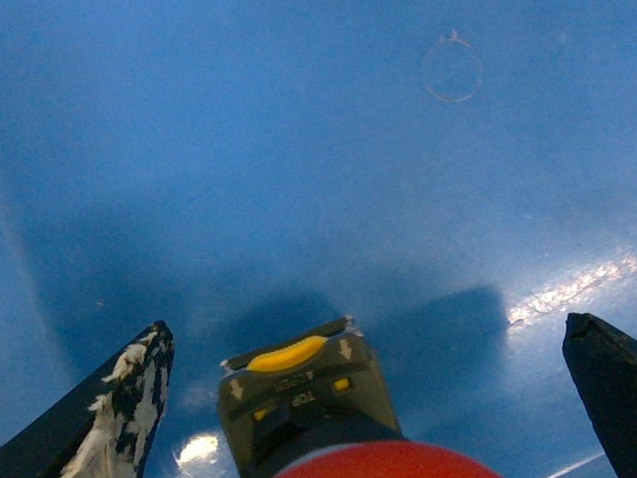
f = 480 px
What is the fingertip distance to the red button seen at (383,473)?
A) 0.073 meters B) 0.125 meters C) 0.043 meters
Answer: C)
